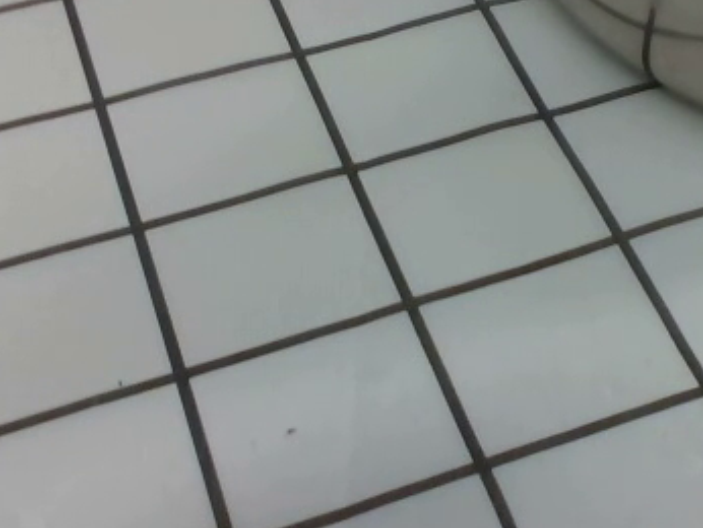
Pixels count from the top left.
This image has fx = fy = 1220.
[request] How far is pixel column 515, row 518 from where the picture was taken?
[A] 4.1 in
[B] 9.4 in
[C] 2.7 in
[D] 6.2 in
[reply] B
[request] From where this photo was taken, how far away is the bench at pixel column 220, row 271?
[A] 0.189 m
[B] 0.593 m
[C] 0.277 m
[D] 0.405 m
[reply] C
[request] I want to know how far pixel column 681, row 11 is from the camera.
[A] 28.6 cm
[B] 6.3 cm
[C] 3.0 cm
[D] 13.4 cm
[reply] A
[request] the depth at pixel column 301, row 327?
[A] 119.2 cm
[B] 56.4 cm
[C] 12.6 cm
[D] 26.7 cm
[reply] D
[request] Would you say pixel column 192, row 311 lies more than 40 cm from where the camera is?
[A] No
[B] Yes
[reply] A
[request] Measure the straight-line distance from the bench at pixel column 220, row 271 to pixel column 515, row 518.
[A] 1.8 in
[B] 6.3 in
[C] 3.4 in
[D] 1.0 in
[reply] C
